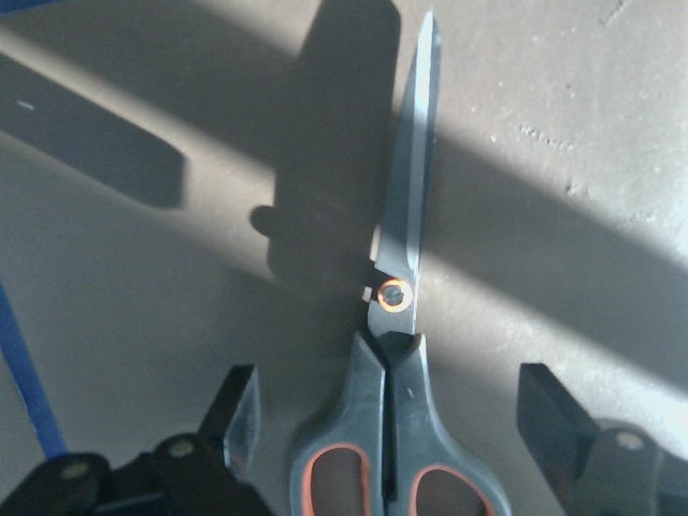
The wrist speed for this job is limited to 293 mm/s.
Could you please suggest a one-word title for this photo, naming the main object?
Scissors
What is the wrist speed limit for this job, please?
293 mm/s
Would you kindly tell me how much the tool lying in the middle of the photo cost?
I'm sorry, but I can't tell what it cost from the photo.
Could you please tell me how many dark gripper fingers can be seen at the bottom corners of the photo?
There are two dark gripper fingers in view.
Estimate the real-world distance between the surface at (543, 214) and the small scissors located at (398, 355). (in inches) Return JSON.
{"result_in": 2.5}
